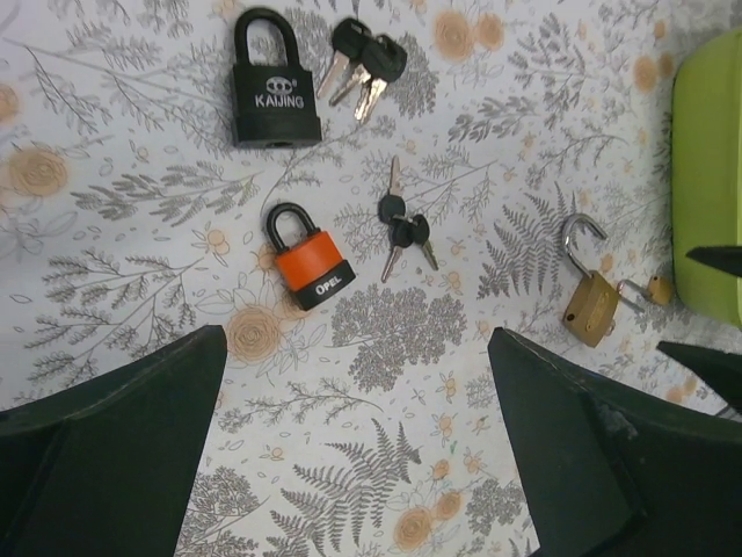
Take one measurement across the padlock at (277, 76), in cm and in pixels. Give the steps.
Real size ≈ 5.1 cm
Endpoints: (232, 78), (310, 76)
Size in pixels = √((310 − 232)² + (78 − 76)²) = 78 px
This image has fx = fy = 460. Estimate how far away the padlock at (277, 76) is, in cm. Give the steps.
Depth = focal length × real size / size in pixels = 460 × 5.1 / 78 = 30.1 cm
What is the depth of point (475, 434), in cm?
43.0
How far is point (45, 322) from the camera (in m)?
0.264
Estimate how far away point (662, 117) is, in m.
0.513
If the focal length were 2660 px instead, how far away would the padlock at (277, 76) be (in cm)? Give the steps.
Depth = focal length × real size / size in pixels = 2660 × 5.1 / 78 = 173.9 cm
